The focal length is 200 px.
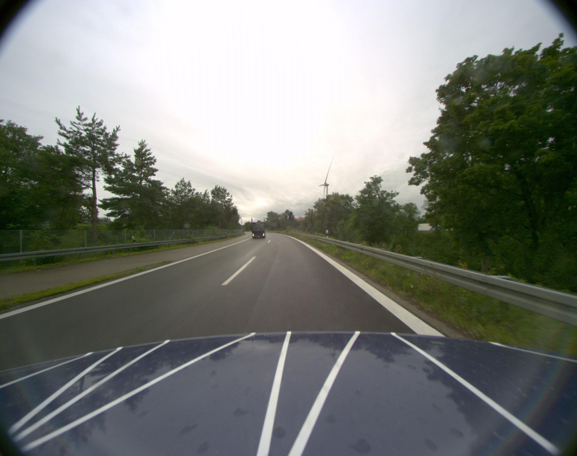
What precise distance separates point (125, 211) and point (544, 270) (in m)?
30.2

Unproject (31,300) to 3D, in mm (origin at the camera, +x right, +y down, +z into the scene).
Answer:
(-6986, 1887, 5484)

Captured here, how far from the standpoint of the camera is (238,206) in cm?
6736

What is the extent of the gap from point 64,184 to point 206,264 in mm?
12662

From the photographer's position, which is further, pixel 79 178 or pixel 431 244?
pixel 431 244

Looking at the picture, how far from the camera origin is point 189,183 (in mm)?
33738

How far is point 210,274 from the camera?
7.90 metres

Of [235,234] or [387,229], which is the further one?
[235,234]

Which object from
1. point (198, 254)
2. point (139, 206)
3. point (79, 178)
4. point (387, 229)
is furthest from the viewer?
point (387, 229)

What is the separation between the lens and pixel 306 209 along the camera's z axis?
79551 millimetres

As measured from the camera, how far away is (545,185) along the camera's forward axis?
6639 millimetres

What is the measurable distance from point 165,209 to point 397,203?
31701mm

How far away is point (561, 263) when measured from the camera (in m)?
6.72

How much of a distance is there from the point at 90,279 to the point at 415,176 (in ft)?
78.0

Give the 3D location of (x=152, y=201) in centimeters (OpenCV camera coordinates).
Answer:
(-1621, -341, 2400)

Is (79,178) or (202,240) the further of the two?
(202,240)

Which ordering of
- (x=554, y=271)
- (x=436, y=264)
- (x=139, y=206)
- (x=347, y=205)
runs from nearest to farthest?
(x=554, y=271) < (x=139, y=206) < (x=436, y=264) < (x=347, y=205)

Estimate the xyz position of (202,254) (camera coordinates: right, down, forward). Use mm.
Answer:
(-6487, 1784, 15117)

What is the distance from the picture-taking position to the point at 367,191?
105 feet

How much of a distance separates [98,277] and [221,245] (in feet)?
50.7

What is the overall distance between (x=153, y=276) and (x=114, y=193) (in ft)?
60.4

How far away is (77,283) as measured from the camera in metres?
7.29

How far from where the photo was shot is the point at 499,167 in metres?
7.05
